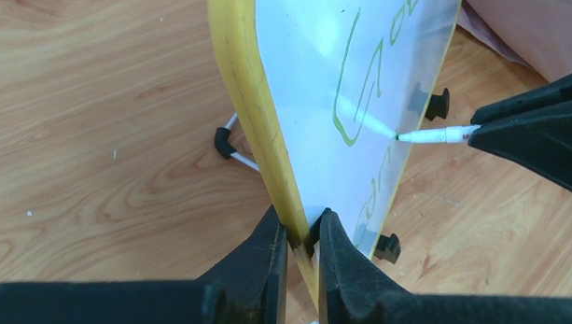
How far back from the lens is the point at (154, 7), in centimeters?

Approx. 34.1 centimeters

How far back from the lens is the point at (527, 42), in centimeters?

Approx. 41.8 centimeters

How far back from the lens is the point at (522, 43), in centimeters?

Approx. 42.4 centimeters

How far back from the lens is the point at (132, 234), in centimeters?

Approx. 27.5 centimeters

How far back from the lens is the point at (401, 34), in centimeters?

Approx. 17.6 centimeters

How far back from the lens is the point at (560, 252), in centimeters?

Approx. 39.6 centimeters

